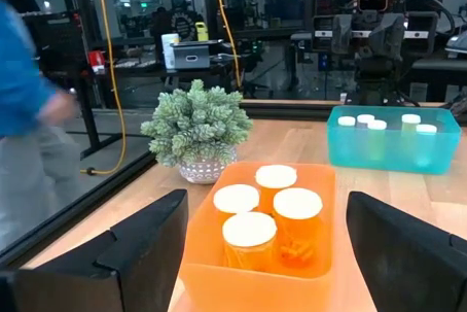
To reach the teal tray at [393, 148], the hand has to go right.
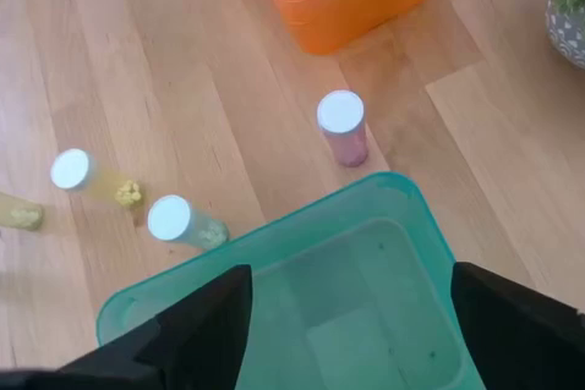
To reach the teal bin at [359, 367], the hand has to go right.
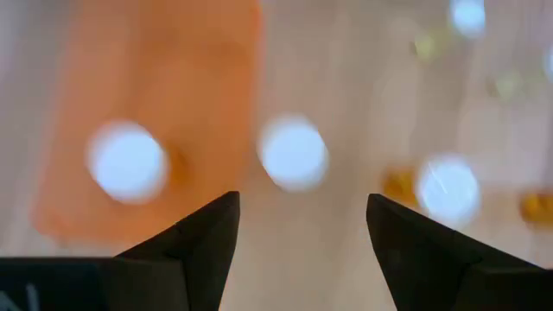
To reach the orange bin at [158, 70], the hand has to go left.
